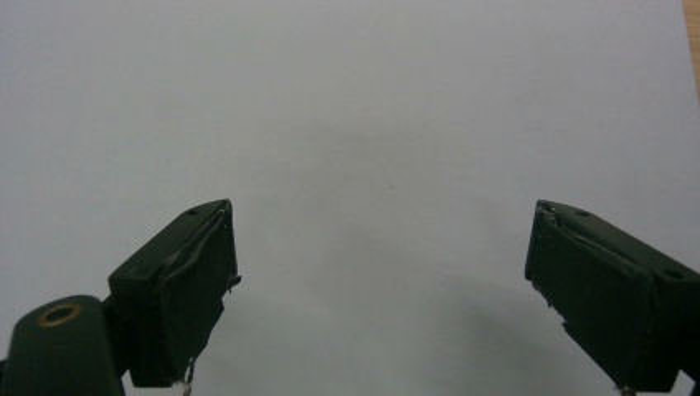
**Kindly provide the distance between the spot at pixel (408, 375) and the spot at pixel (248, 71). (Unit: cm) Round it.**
About 16 centimeters

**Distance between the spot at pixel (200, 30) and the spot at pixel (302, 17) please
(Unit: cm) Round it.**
About 6 centimeters

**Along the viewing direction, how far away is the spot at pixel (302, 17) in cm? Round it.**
About 21 centimeters

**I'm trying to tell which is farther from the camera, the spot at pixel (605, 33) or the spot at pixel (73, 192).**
The spot at pixel (605, 33)

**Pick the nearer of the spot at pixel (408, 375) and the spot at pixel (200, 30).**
The spot at pixel (408, 375)

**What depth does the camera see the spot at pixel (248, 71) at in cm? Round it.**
About 19 centimeters

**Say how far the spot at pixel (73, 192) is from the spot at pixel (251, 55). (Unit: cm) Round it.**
About 11 centimeters

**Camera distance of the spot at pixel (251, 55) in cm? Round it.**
About 20 centimeters

